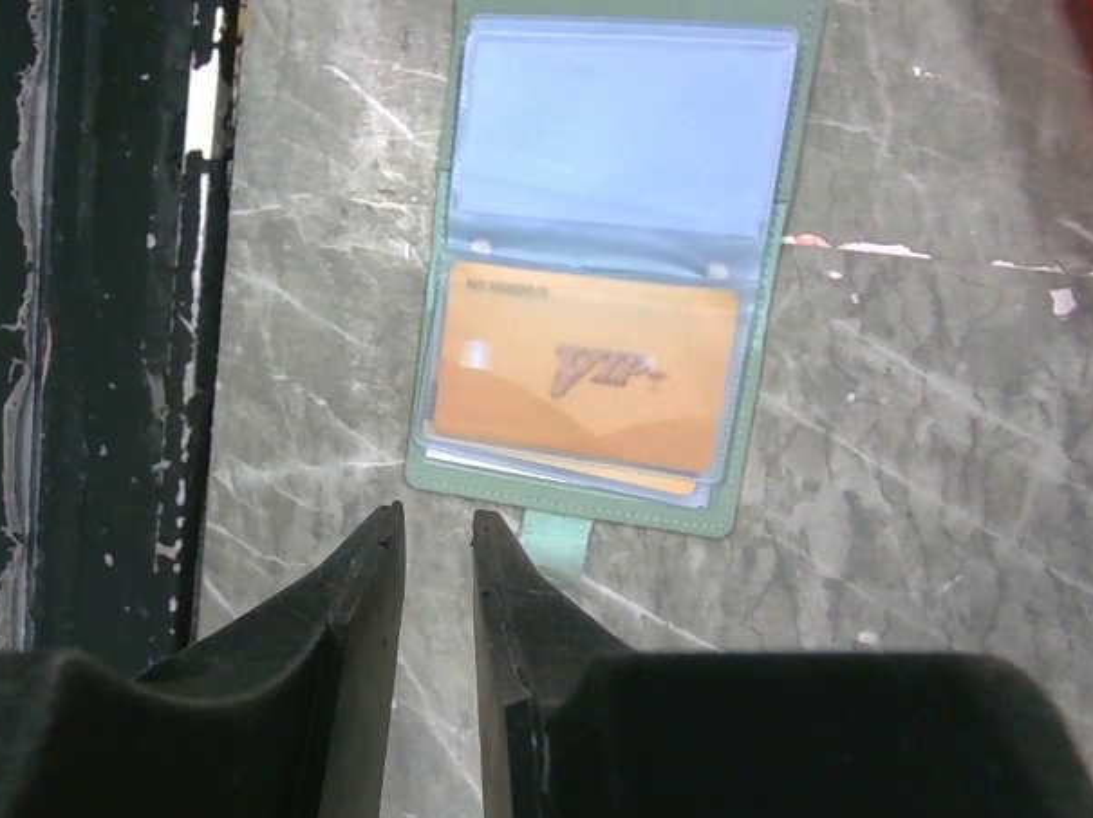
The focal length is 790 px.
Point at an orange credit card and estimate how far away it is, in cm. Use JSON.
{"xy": [586, 360], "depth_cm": 23.7}
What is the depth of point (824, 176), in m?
0.226
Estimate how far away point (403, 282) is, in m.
0.256
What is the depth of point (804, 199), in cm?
22.8
